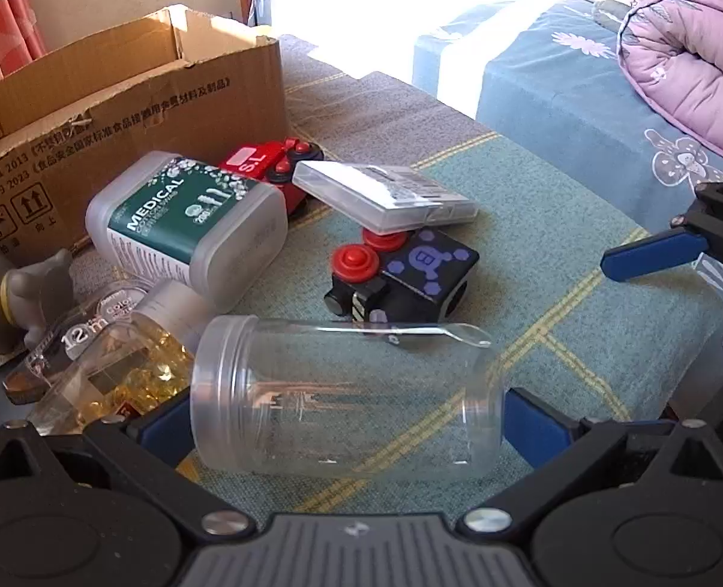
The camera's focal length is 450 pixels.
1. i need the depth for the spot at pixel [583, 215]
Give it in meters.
roughly 0.246 m
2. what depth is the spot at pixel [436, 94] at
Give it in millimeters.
roughly 773 mm
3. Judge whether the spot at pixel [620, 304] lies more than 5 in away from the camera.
yep
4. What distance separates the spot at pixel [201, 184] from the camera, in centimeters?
roughly 19.7 cm
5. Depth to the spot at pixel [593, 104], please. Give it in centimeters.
roughly 57.7 cm
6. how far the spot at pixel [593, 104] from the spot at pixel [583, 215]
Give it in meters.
roughly 0.467 m
